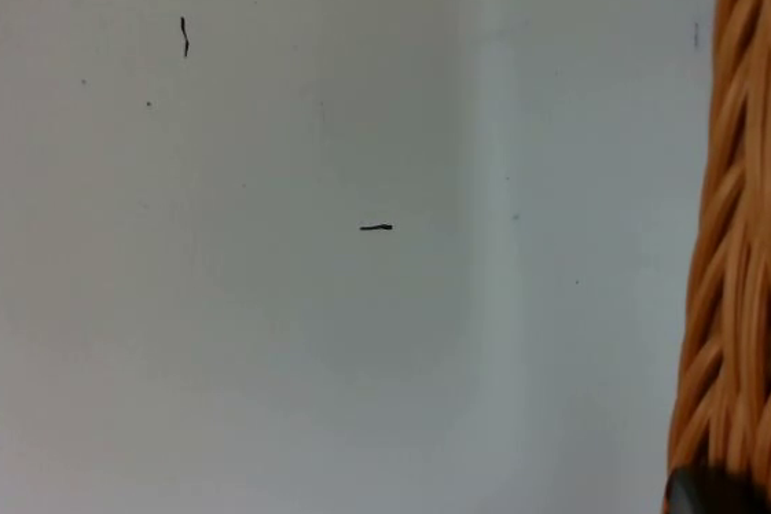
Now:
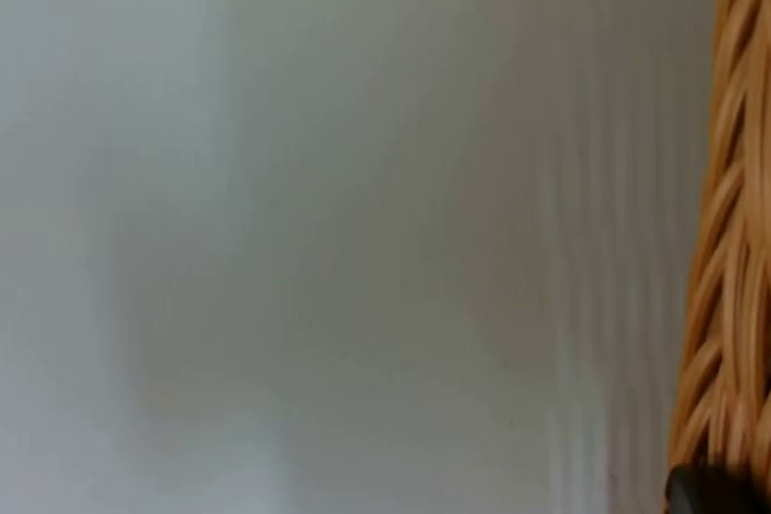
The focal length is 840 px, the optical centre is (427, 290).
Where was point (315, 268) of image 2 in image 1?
out of view
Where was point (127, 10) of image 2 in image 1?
out of view
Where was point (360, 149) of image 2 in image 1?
out of view
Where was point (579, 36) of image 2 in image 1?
out of view
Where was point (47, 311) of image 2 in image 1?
out of view
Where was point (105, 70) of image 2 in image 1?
out of view
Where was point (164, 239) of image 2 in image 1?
out of view
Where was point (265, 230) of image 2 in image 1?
out of view
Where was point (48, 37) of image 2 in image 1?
out of view
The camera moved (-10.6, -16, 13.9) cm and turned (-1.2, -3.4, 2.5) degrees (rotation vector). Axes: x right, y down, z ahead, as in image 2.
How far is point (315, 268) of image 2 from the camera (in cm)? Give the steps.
Match in image 1: out of view, so can't triangulate
Depth by eye ≈ 14.1 cm
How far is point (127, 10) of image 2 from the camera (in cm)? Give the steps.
Match in image 1: out of view, so can't triangulate
Depth by eye ≈ 12.4 cm
